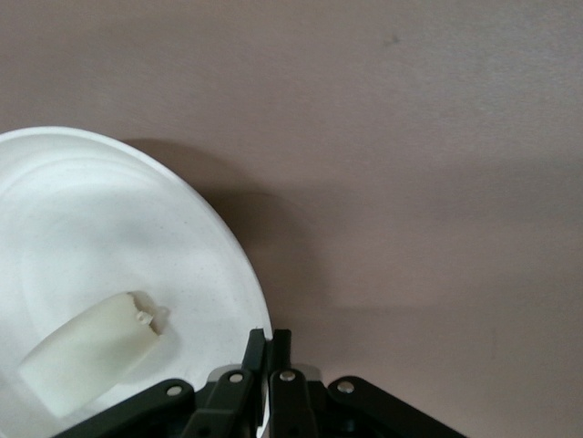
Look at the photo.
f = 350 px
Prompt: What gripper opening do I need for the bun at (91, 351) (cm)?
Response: Approx. 3.8 cm.

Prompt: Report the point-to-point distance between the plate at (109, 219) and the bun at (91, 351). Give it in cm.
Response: Approx. 6.2 cm.

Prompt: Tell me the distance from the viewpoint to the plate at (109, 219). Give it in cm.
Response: Approx. 16.9 cm.

